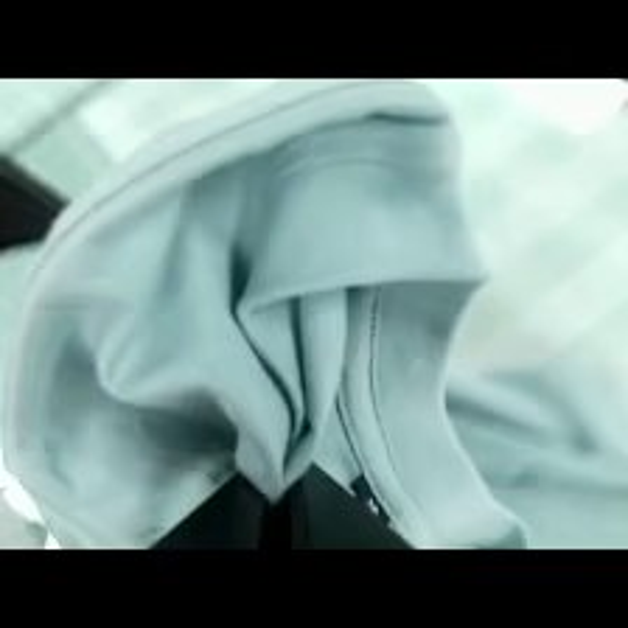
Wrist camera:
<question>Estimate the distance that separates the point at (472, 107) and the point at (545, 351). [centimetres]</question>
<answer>23.2 cm</answer>
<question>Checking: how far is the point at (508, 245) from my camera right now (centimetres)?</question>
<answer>50.9 cm</answer>
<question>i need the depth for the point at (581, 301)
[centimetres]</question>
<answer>47.7 cm</answer>
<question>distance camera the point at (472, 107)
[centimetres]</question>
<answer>56.3 cm</answer>
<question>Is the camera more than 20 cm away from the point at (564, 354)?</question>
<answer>yep</answer>
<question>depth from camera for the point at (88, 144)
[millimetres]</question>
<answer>677 mm</answer>
